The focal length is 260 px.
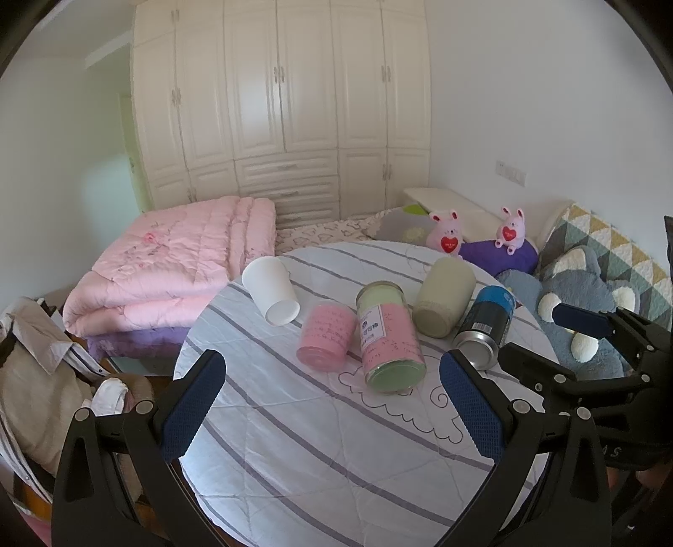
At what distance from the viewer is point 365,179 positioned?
77.10 inches

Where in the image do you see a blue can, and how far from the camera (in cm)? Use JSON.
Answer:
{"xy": [488, 326], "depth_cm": 25.4}

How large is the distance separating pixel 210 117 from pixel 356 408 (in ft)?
6.580

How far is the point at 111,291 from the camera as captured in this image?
0.700 metres

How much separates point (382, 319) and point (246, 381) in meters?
0.176

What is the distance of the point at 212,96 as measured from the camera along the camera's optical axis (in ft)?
4.570

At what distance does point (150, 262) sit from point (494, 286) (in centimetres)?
105.1

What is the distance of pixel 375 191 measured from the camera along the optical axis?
6.627 feet

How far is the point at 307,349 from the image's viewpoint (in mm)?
268

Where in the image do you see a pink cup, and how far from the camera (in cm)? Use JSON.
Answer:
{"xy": [326, 335], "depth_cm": 27.8}

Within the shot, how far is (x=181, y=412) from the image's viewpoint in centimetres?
6.5

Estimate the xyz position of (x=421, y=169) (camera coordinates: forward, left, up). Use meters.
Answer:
(1.953, -0.756, 0.895)

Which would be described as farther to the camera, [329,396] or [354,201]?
[354,201]

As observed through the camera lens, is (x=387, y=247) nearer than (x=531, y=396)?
No

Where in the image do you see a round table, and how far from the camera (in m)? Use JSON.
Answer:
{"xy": [320, 455], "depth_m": 0.206}

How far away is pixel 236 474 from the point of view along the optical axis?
18.2cm

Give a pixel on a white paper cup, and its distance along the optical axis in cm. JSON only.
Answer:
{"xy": [271, 290], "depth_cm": 34.0}

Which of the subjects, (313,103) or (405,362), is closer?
(405,362)

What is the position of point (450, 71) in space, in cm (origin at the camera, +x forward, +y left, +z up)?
(124.6, -83.8, 143.9)

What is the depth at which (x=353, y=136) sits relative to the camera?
174.8 cm

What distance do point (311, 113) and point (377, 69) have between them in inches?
24.98

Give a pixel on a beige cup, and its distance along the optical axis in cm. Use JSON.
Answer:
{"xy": [444, 297], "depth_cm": 30.5}

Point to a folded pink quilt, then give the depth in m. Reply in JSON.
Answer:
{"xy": [168, 269], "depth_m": 0.778}
